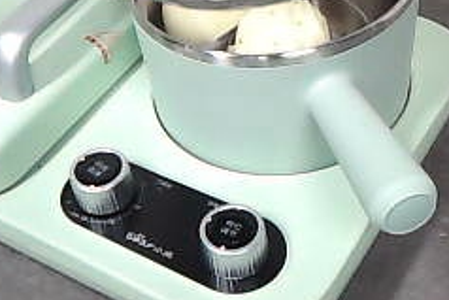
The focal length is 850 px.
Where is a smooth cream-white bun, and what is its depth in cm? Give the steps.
Position in the image: (293, 23)
Edges: (236, 32), (326, 20)
Size in pixels = √((326 - 236)² + (32 - 20)²) = 91 px
Actual size ≈ 4.6 cm
Depth = focal length · actual size / size in pixels = 850 · 4.6 / 91 = 43.0 cm
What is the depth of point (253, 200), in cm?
45.2
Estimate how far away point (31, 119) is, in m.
0.482
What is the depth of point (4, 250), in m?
0.525
